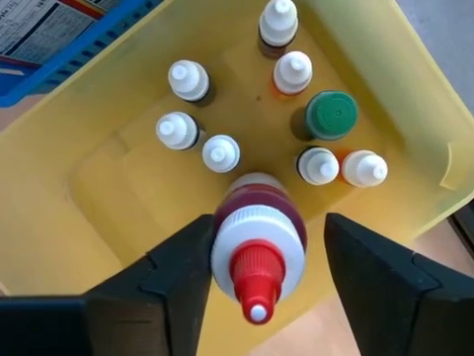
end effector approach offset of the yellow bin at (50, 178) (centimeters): 7.0
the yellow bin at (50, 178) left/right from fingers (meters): left 0.118
